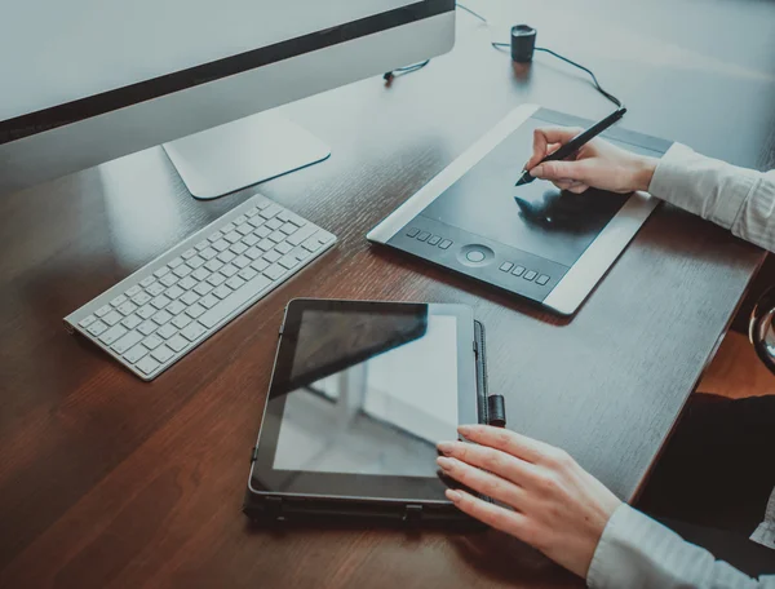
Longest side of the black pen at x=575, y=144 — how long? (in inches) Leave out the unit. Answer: 5.8
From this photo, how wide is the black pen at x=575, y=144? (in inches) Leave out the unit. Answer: 0.5
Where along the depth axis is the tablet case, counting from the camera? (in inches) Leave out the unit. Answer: 35.7
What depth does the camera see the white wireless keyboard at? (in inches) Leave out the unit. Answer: 42.6
